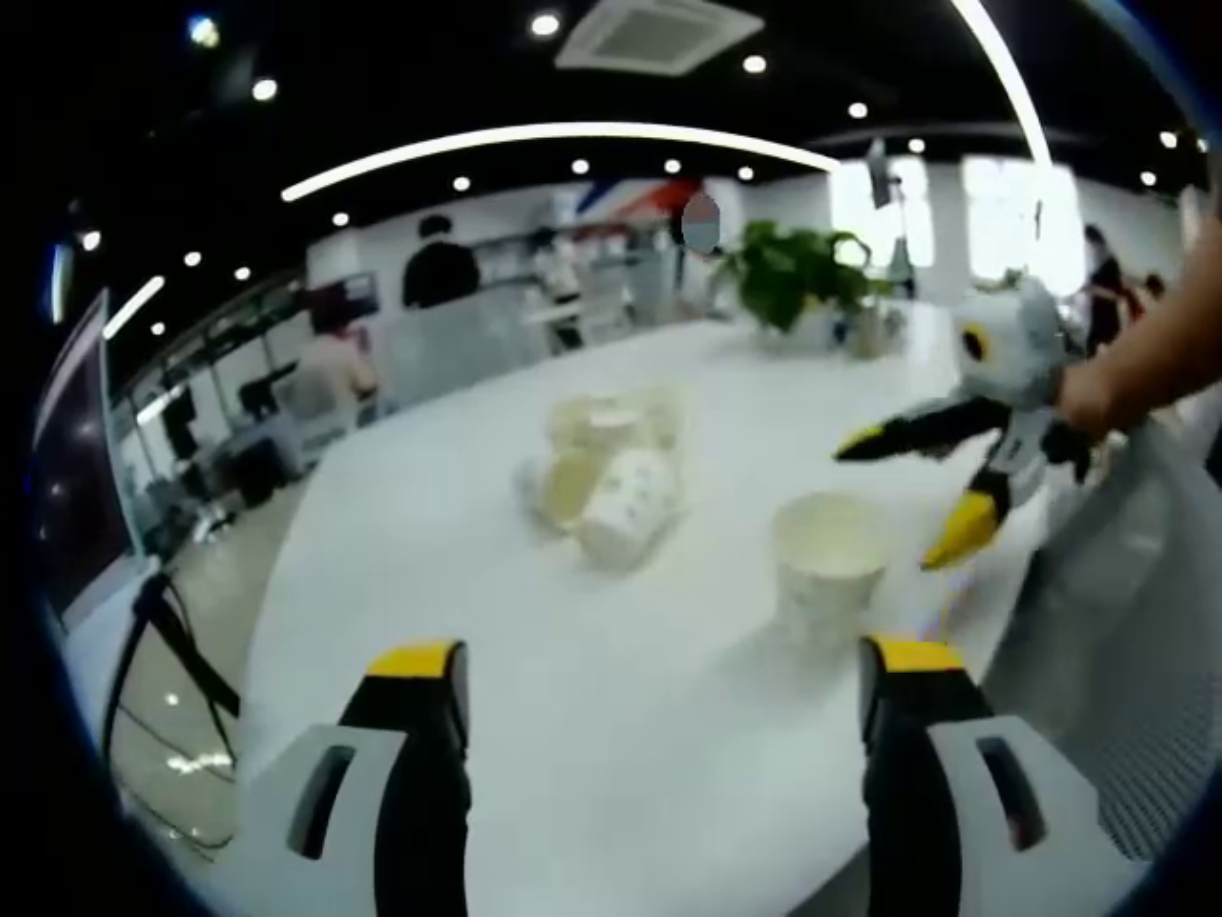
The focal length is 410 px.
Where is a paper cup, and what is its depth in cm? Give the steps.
Position in the image: (634, 501)
Edges: (603, 567), (659, 451)
Span in pixels = √((659 - 603)² + (567 - 451)²) = 129 px
Physical span ≈ 10.6 cm
Depth = focal length × physical span / span in pixels = 410 × 10.6 / 129 = 33.7 cm
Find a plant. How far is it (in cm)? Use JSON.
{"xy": [787, 272], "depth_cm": 69.8}
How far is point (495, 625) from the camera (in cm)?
27.7
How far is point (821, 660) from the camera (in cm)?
21.3
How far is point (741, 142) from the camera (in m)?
3.81
